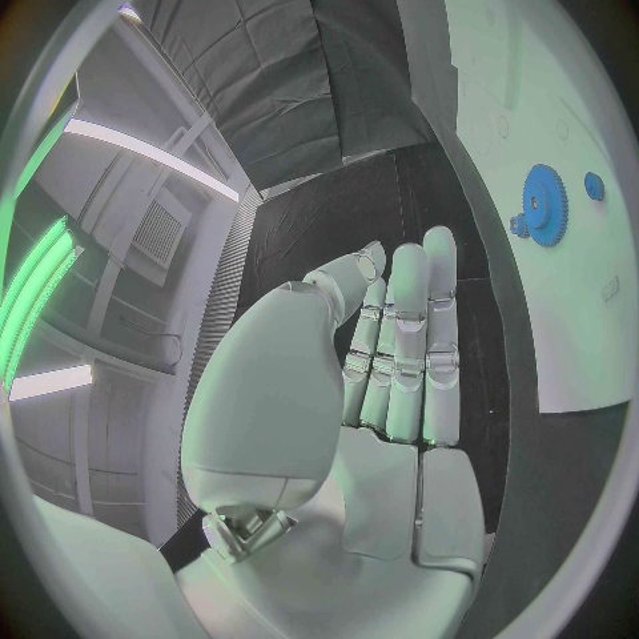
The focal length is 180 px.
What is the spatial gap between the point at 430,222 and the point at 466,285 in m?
0.31

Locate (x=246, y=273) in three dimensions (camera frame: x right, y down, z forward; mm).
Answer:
(-602, -303, 1353)

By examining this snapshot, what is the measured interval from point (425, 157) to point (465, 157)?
3.144 feet

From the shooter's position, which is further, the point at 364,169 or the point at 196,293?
the point at 196,293

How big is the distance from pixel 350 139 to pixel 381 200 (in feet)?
1.44

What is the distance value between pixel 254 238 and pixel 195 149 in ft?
6.60

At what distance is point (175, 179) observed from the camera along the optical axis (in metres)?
1.62

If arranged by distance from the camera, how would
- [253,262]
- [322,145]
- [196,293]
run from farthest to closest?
[196,293]
[253,262]
[322,145]

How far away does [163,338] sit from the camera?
169.8 cm

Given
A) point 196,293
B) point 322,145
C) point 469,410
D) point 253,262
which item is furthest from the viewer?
point 196,293

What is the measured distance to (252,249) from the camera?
4.630 feet

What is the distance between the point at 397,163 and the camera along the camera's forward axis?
947 millimetres

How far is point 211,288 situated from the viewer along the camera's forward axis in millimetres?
1782

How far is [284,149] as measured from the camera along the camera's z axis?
102.9 centimetres

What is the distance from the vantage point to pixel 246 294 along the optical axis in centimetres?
127.4

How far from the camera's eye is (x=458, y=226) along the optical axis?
700 mm

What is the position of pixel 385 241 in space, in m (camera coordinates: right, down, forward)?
(0.317, -0.324, 0.860)

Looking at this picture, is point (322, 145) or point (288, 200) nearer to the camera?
point (322, 145)

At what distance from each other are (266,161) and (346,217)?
711 millimetres

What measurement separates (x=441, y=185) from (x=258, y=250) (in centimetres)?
131.6

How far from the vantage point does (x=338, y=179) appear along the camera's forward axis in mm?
1145

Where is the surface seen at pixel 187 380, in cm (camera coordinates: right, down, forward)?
(-139.4, 48.3, 152.6)
